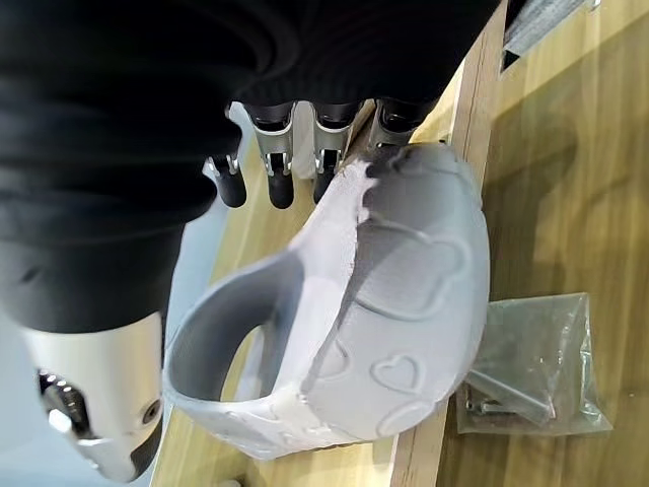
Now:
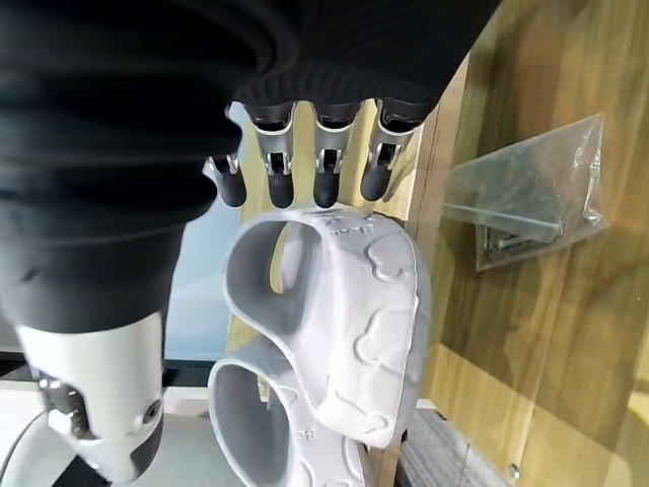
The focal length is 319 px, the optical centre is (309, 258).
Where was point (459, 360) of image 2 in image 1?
out of view
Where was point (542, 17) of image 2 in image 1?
[513, 184]
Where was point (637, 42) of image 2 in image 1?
[619, 229]
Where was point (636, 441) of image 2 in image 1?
out of view
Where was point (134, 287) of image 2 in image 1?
on the gripper
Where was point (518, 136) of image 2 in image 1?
[496, 288]
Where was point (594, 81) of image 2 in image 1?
[574, 258]
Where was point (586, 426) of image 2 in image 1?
out of view
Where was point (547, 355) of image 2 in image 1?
out of view
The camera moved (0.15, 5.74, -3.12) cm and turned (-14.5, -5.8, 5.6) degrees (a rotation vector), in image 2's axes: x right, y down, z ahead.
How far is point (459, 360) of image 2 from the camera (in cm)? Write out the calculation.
Same point in image 1: out of view, so can't triangulate
Depth: about 37.3 cm
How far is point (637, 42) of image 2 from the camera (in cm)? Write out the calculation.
Same point in image 1: (619, 229)
Lens distortion: too large to triangulate
Depth: about 21.7 cm
